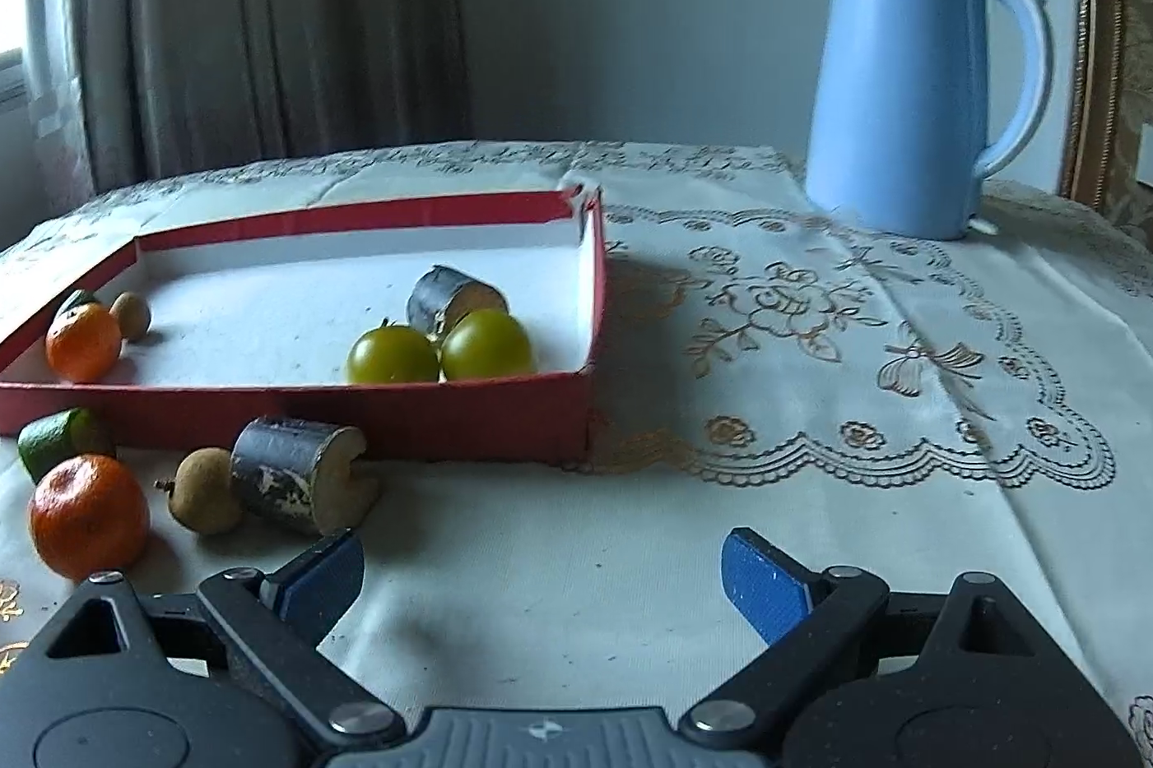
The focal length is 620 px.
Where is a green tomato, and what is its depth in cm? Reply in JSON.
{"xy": [487, 344], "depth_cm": 21.2}
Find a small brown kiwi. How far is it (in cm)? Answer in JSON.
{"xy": [203, 504], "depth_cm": 16.6}
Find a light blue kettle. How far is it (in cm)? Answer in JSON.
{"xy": [903, 155], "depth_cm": 36.6}
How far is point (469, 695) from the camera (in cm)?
13.3
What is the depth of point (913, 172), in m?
0.368
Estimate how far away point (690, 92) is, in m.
1.038
